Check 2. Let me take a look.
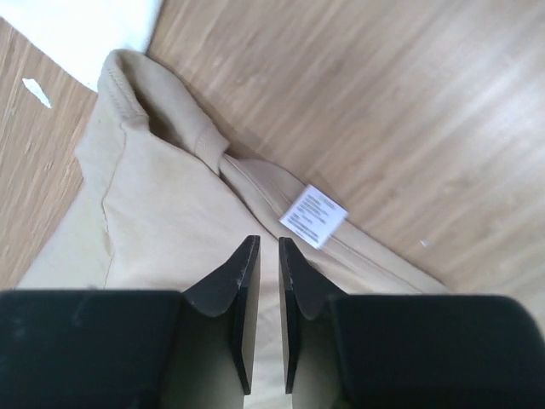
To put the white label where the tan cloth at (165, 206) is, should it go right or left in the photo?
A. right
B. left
B
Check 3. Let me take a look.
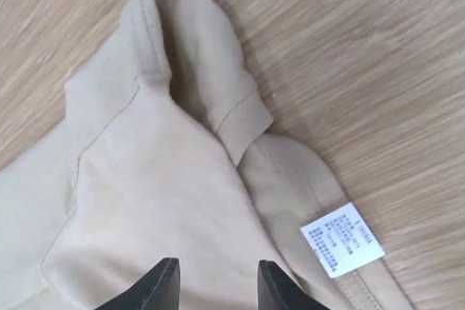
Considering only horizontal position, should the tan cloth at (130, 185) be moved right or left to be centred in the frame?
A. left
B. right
B
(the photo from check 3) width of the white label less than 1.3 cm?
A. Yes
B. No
B
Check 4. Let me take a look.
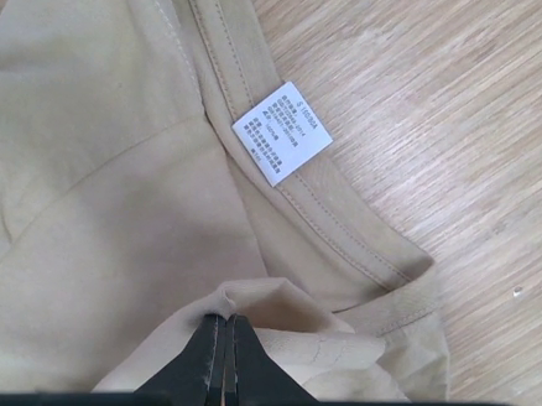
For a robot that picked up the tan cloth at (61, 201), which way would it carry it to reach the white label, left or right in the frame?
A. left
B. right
B
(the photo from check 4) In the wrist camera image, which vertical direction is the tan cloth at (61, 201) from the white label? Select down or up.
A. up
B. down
B
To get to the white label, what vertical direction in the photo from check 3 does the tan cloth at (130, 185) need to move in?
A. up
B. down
B
